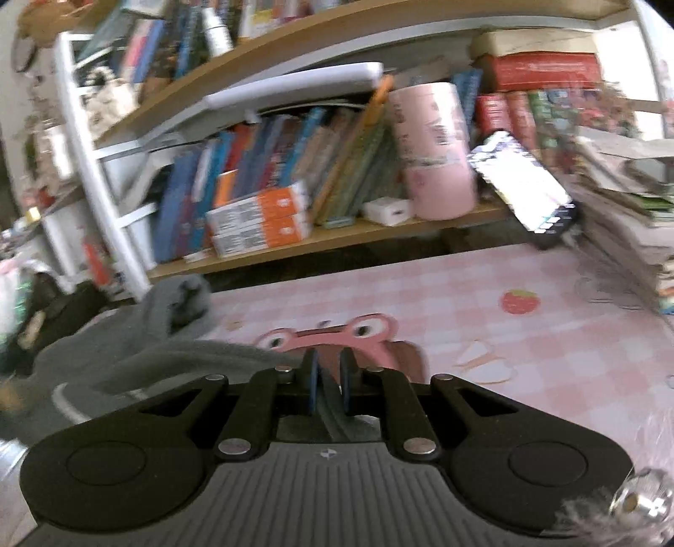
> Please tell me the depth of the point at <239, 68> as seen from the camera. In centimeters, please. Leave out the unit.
37.2
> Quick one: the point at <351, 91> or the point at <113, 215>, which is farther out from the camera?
point at <113, 215>
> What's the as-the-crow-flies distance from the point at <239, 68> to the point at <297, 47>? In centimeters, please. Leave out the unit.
8.9
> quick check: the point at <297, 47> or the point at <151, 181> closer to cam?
point at <297, 47>
